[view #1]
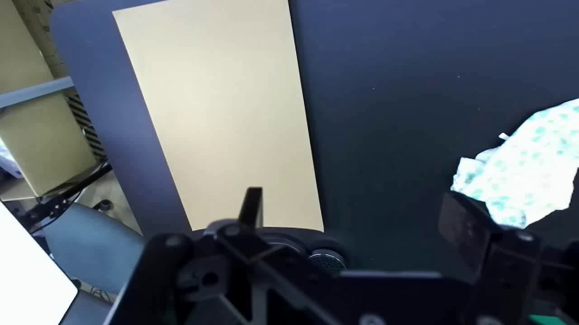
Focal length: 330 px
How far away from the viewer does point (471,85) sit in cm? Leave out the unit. 49
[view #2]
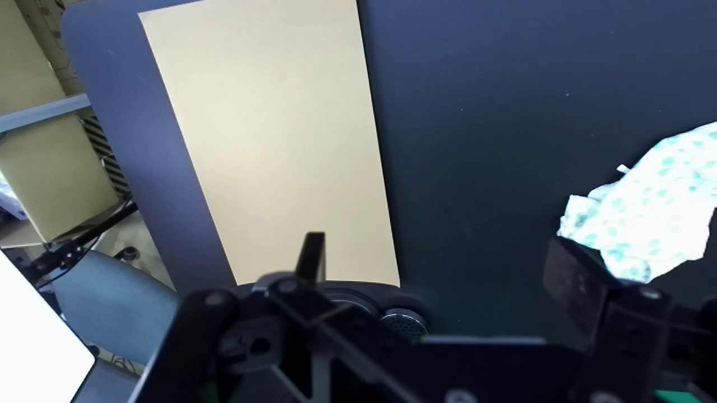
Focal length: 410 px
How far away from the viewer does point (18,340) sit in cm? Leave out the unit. 78
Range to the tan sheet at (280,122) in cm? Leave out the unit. 59
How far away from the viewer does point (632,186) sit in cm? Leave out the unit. 49
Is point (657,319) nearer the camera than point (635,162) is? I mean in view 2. yes
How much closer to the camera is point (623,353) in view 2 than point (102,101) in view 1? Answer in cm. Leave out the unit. 57
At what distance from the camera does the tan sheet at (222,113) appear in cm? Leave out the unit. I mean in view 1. 60
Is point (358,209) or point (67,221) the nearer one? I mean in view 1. point (358,209)
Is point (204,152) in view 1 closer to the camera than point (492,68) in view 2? no
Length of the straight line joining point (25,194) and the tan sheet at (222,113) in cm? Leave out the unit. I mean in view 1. 120
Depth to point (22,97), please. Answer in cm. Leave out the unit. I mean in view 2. 129
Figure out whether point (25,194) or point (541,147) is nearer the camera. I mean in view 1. point (541,147)
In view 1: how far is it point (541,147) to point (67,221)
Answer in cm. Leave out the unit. 142
